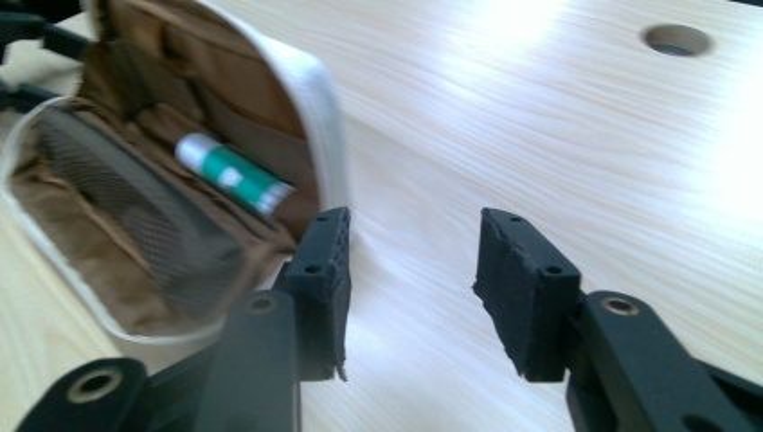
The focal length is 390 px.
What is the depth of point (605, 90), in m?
0.286
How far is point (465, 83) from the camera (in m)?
0.306
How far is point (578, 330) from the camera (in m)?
0.070
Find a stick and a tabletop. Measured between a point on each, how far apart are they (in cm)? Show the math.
Stick: pixel (236, 173), depth ≈ 22.6 cm
Tabletop: pixel (675, 38), depth ≈ 32.9 cm
Gap across the image ≈ 35.6 cm
Depth gap = 32.9 - 22.6 = 10.3 cm
Straight-line distance = sqrt(gap across the image^2 + depth gap^2) = sqrt(35.6^2 + 10.3^2) = 37.1 cm
